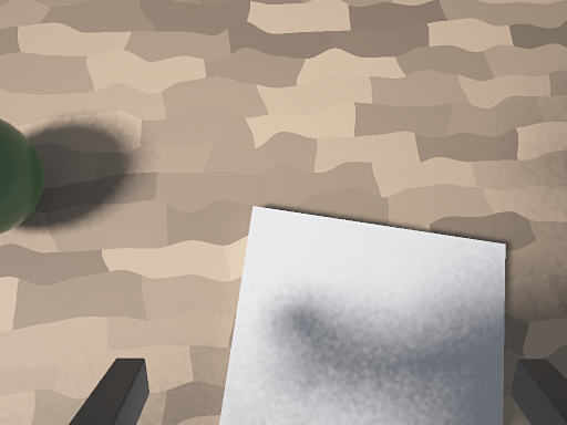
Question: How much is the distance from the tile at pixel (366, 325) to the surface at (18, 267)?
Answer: I get 121 mm.

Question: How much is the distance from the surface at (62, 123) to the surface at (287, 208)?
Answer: I get 90 mm.

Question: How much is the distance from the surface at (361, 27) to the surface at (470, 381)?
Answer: I get 144 mm.

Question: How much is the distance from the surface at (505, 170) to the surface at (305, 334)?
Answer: I get 104 mm.

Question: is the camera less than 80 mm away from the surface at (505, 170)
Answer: no

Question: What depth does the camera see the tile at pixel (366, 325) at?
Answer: Maybe 146 mm.

